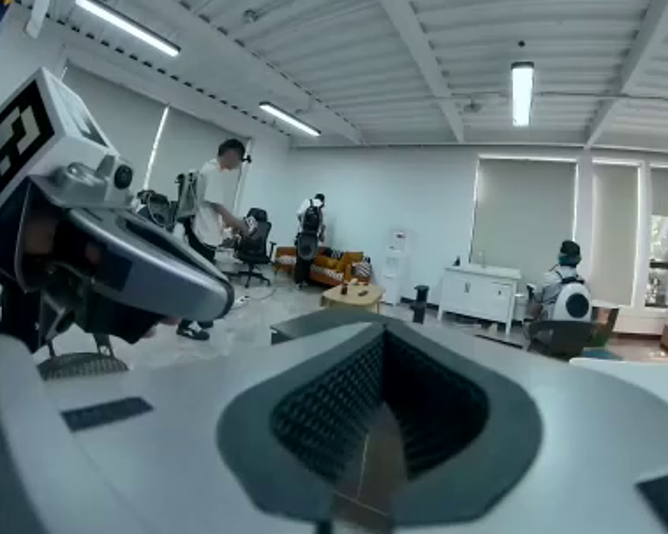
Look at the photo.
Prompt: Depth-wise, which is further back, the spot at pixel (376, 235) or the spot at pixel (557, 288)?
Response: spot at pixel (376, 235)

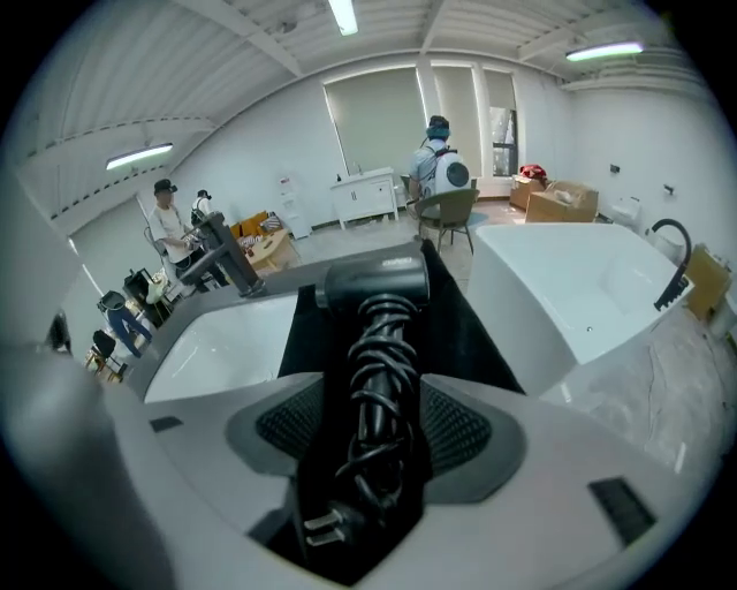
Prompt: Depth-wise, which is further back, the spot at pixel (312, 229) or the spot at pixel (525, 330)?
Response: spot at pixel (312, 229)

